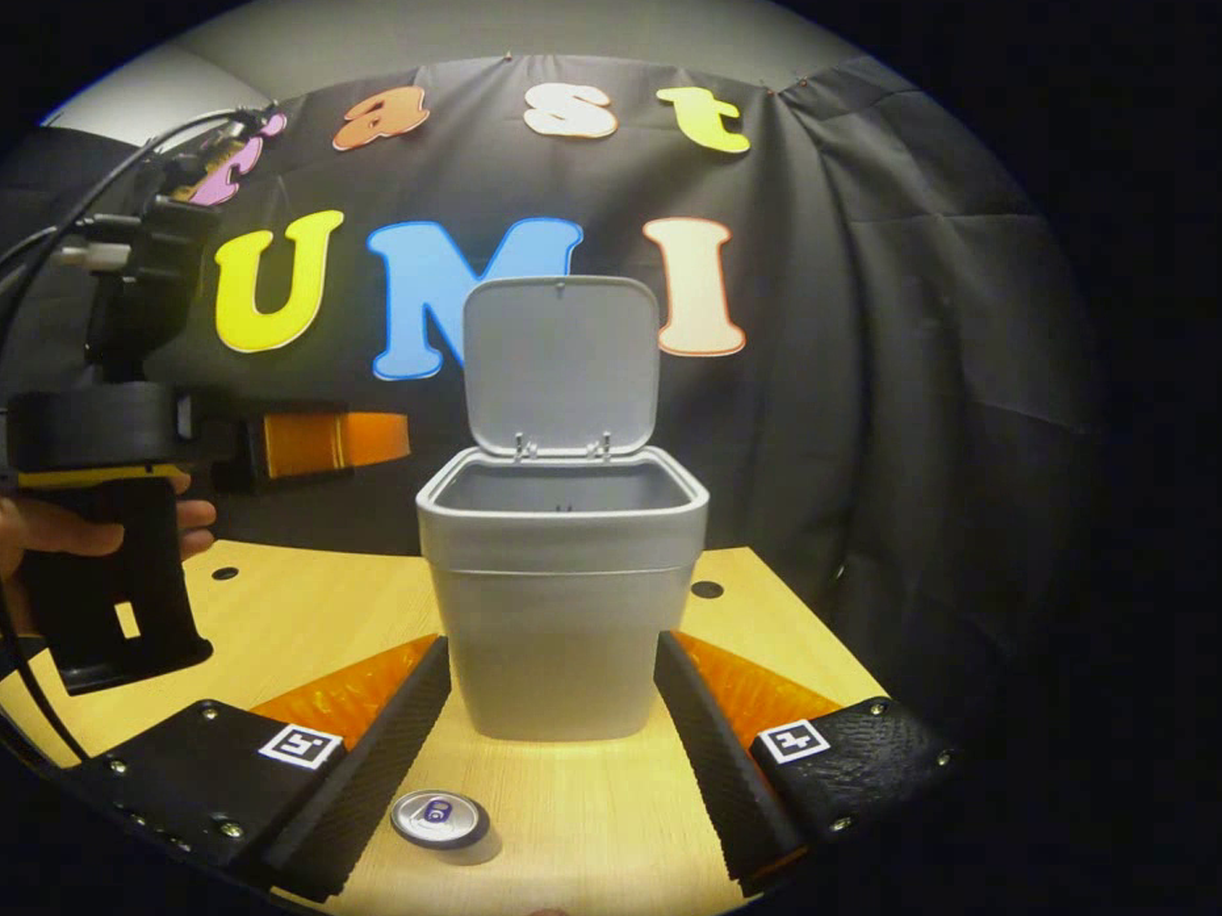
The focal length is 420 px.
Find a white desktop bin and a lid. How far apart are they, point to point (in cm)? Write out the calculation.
White desktop bin: at (509, 498), depth ≈ 42.1 cm
Lid: at (561, 331), depth ≈ 37.7 cm
Difference in the image plane ≈ 18.9 cm
Depth difference = 42.1 - 37.7 = 4.4 cm
Distance = √(difference in the image plane² + depth difference²) = √(18.9² + 4.4²) = 19.4 cm
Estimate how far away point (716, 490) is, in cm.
70.6
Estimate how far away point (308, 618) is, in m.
0.482
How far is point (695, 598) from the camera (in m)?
0.561
